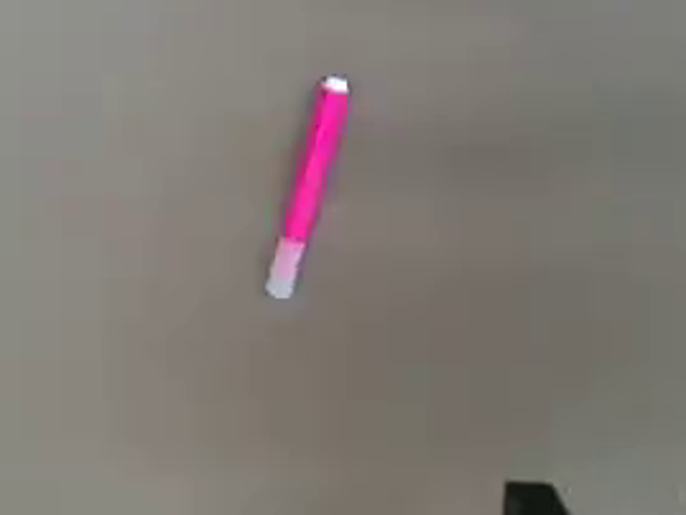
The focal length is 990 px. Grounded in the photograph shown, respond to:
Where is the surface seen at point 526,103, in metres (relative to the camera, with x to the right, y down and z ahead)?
(0.104, -0.089, 0.571)

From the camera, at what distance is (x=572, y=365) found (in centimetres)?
63.2

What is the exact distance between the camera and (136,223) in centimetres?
56.9

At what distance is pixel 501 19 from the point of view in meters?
0.553

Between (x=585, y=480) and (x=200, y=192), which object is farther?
(x=585, y=480)

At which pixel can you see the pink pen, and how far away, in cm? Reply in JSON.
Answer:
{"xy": [304, 187], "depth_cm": 56.3}

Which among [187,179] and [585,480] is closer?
[187,179]

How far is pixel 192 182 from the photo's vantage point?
22.23 inches

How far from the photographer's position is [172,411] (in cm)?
61.3

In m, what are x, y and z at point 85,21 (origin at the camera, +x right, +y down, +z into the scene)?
(-0.142, -0.130, 0.527)

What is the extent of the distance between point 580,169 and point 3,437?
384mm

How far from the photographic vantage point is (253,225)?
578 mm

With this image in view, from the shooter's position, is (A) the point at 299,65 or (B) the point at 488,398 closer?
(A) the point at 299,65

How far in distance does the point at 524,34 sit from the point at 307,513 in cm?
32.8

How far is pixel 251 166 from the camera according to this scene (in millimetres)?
565

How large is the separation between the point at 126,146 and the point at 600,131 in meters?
0.274

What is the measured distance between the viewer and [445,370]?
62.4 centimetres

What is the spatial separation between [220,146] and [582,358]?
10.26 inches
